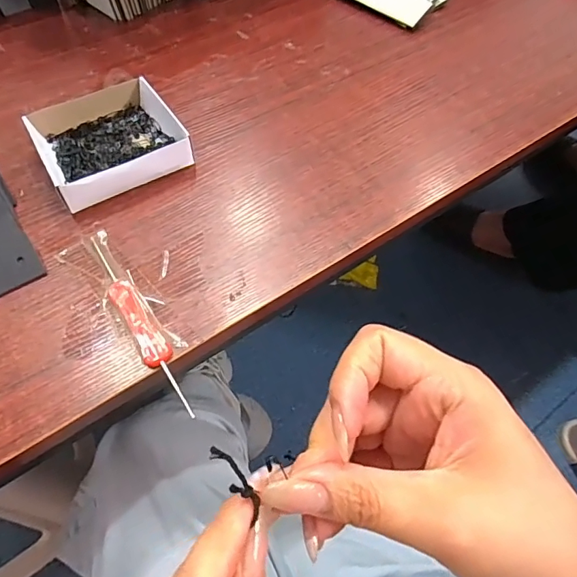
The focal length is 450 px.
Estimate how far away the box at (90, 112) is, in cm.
37.1
